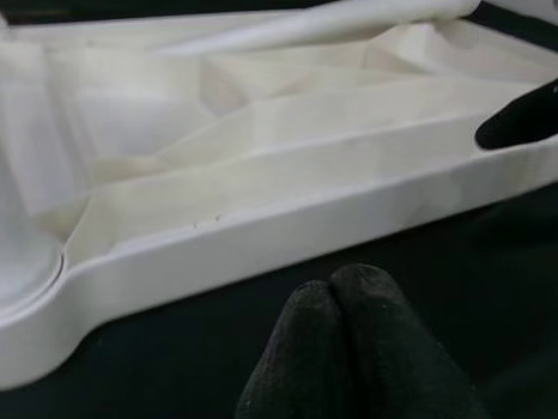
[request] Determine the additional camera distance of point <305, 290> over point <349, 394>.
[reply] Approximately 2.4cm.
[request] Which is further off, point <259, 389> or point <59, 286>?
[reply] Point <59, 286>.
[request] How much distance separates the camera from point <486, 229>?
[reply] Approximately 27.0cm.
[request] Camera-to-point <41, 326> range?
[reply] Approximately 18.3cm.
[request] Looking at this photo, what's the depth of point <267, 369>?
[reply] Approximately 7.1cm.
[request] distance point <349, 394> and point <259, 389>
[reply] Approximately 1.3cm.
